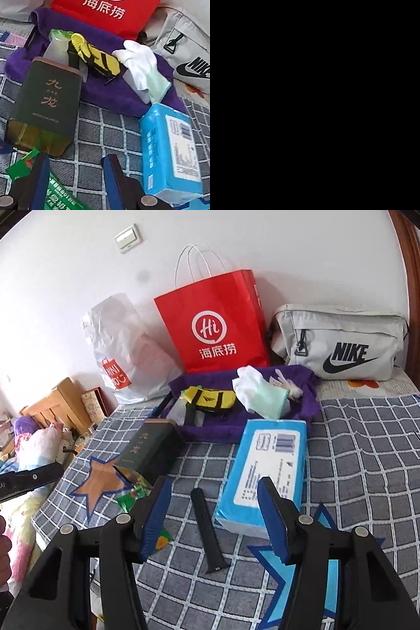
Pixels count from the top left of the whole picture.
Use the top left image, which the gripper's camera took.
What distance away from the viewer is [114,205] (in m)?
0.09

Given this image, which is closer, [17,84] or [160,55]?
[17,84]

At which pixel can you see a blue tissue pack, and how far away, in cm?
(171, 153), 30.9 cm

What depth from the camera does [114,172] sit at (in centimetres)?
10.1

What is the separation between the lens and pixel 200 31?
52.0cm

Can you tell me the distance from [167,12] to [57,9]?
0.895ft

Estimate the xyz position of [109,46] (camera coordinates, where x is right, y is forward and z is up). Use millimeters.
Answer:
(13, 503, 140)

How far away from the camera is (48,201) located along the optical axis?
23.2 centimetres

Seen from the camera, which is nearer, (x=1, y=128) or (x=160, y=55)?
(x=1, y=128)

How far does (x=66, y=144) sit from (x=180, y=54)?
0.42 m

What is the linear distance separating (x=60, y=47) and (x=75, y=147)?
192mm

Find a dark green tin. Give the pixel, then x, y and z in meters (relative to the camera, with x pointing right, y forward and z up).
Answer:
(44,104), at (-0.071, 0.248, 0.001)

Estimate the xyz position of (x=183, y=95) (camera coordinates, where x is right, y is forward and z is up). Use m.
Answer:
(0.213, 0.561, 0.027)

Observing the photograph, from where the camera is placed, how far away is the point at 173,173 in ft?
0.94

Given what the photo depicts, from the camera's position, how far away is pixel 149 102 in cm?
44.1

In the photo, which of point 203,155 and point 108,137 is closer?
point 108,137

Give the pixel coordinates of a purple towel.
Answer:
(114, 89)

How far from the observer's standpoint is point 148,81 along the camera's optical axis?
406mm

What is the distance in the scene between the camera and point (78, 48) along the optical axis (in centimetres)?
38.2

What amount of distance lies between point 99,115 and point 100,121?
0.01 m
